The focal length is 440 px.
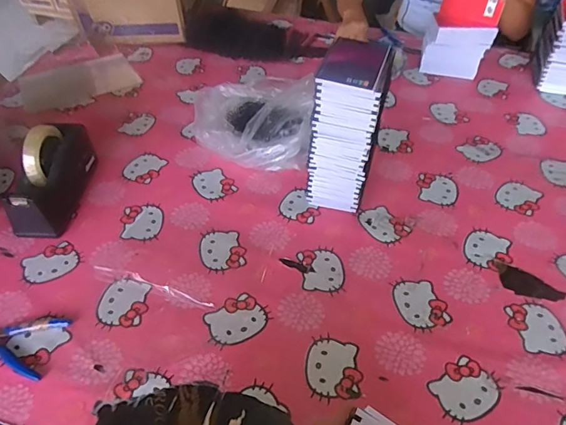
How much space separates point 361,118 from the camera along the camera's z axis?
25.12 inches

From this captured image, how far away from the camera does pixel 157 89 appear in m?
1.082

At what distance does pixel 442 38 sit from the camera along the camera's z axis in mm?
1054

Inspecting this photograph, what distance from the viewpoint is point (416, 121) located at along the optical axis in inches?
38.79

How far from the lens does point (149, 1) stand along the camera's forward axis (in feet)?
3.863

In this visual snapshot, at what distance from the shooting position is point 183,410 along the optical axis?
55.7cm

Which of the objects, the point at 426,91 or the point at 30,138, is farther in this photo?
the point at 426,91

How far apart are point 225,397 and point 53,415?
21.5 centimetres

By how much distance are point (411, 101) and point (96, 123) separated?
2.334ft

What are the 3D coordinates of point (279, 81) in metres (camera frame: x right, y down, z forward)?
(-0.008, -0.290, 0.983)

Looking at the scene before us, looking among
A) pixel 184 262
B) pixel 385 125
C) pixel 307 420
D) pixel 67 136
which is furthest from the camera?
pixel 385 125

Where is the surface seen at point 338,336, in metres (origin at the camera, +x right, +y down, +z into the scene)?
(0.078, 0.175, 0.624)

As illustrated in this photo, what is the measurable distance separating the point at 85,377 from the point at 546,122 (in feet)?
3.369

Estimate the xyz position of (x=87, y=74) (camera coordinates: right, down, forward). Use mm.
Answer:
(-533, -375, 1213)

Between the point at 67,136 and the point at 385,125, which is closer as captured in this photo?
the point at 67,136

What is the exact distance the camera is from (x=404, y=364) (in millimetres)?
598

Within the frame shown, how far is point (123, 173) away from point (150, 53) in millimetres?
501

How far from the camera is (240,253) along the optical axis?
72.7 centimetres

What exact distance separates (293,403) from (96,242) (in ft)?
1.364

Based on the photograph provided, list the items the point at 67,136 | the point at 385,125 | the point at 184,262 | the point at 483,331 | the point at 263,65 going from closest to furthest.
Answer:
the point at 483,331 < the point at 184,262 < the point at 67,136 < the point at 385,125 < the point at 263,65

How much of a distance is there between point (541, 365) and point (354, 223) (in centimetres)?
34.0

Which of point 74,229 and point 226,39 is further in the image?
point 226,39

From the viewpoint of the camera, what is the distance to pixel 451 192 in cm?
82.5
